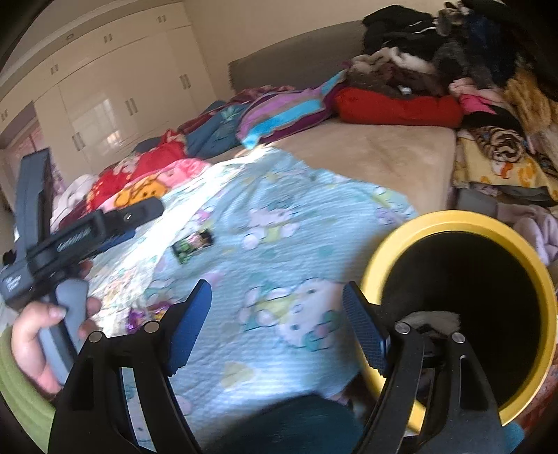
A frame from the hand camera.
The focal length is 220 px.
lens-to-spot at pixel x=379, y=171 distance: 15.6 inches.
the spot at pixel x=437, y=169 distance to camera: 16.7 inches.
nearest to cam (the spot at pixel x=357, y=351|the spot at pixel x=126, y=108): The spot at pixel x=357, y=351.
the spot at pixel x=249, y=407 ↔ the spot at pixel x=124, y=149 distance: 113.3 inches.
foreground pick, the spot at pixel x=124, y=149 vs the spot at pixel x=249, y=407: The spot at pixel x=249, y=407.
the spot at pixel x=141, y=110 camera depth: 77.5 inches.
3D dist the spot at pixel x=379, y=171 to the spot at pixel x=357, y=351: 13.6 inches.
